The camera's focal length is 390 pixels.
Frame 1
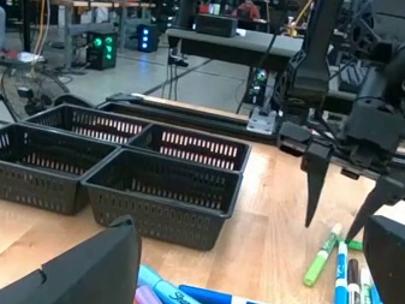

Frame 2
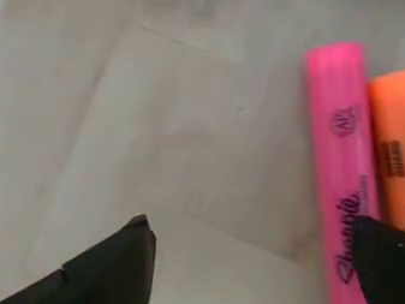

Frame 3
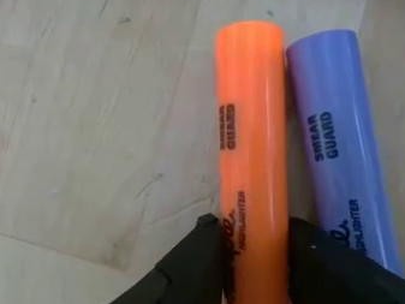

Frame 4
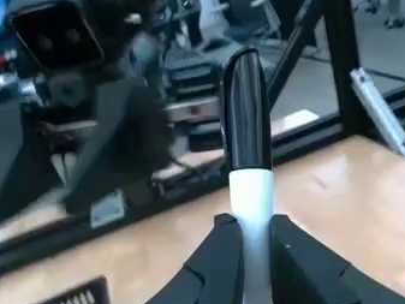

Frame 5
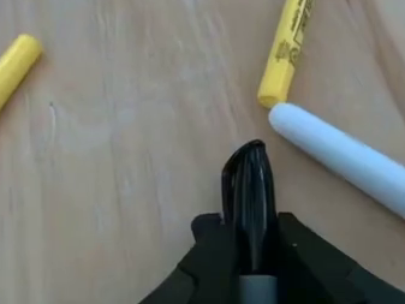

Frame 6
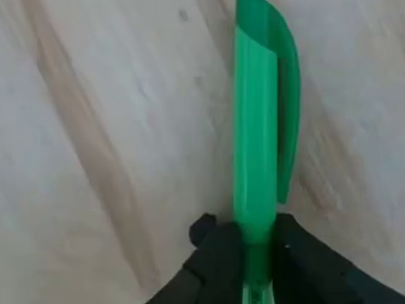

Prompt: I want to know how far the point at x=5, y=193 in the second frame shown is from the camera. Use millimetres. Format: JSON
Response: {"result_mm": 144}

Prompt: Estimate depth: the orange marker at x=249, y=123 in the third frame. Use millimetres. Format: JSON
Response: {"result_mm": 92}

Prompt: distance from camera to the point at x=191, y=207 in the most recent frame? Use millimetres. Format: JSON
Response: {"result_mm": 90}

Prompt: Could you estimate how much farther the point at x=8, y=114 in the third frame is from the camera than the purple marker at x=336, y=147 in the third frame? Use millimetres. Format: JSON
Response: {"result_mm": 28}

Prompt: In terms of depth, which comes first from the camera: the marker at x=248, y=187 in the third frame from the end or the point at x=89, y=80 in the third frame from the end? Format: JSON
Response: {"result": "marker at x=248, y=187 in the third frame from the end"}

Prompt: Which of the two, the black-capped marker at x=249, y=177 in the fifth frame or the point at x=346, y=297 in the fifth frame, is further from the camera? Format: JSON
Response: {"result": "black-capped marker at x=249, y=177 in the fifth frame"}

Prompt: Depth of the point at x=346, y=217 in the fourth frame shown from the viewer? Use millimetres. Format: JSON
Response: {"result_mm": 446}

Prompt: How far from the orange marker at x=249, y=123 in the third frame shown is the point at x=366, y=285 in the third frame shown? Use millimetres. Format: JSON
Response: {"result_mm": 43}

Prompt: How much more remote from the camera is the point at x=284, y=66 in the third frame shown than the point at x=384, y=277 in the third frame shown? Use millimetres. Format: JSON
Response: {"result_mm": 31}

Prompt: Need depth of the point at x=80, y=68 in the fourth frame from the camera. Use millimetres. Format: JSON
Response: {"result_mm": 247}

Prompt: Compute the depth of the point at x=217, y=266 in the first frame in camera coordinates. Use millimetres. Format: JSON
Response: {"result_mm": 378}

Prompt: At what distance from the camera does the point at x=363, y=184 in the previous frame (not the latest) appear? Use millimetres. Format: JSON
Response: {"result_mm": 105}

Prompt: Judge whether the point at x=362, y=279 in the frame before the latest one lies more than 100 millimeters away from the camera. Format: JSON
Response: {"result": false}

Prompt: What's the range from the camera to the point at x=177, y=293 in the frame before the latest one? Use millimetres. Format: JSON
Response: {"result_mm": 65}

